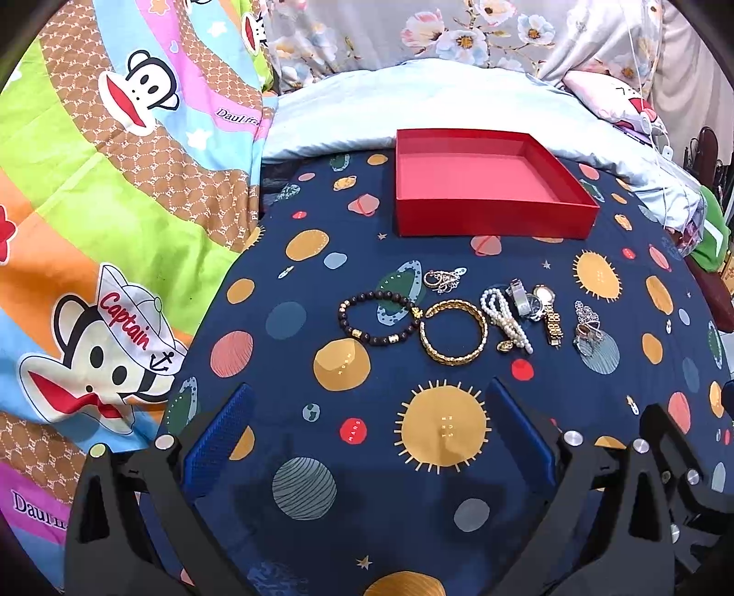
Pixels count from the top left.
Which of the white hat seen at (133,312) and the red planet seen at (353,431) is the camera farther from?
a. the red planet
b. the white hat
b
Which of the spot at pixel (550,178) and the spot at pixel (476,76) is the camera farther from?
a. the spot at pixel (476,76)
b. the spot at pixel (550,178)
a
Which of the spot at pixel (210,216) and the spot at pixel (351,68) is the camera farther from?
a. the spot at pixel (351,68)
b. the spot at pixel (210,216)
a
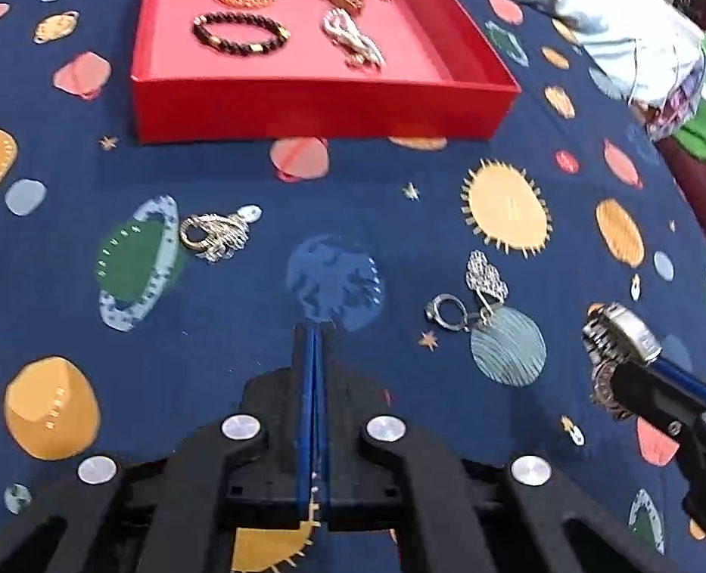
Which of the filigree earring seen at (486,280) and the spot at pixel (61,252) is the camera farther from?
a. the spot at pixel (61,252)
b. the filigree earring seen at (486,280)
b
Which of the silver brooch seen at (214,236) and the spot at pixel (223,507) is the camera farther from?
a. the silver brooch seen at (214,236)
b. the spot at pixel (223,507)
a
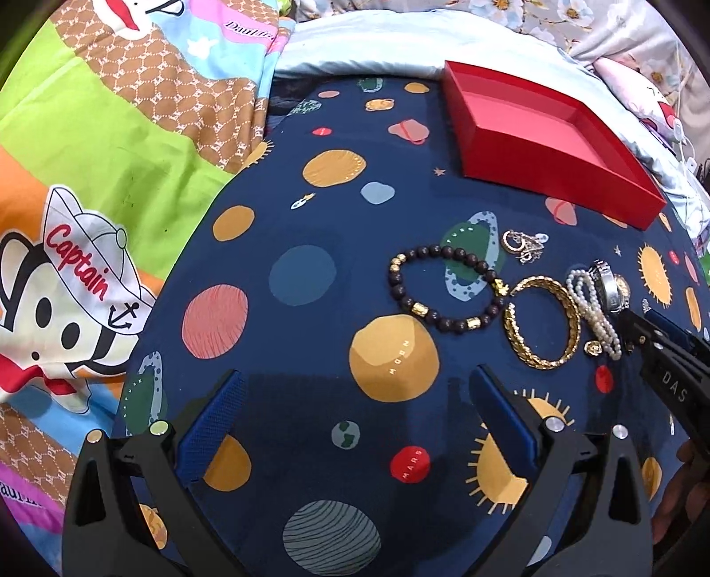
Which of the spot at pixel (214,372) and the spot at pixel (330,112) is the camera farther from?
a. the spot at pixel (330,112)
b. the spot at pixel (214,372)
a
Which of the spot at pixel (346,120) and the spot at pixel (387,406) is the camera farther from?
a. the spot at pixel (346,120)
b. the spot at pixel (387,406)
a
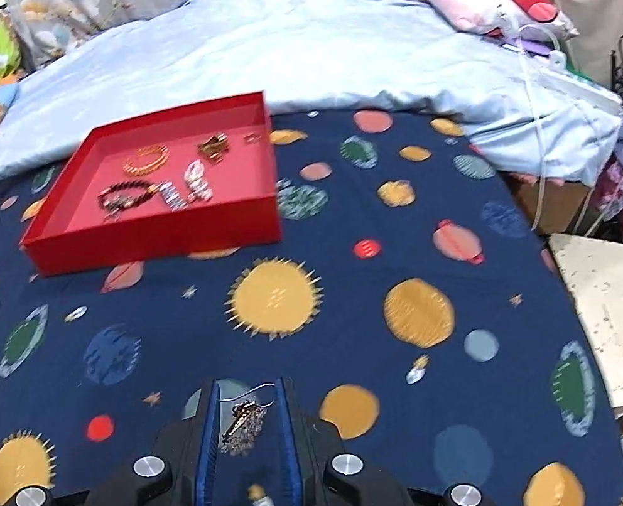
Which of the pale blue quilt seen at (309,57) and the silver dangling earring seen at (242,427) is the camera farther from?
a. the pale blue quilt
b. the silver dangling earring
a
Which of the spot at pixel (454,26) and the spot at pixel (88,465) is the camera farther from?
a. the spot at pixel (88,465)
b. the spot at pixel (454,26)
b
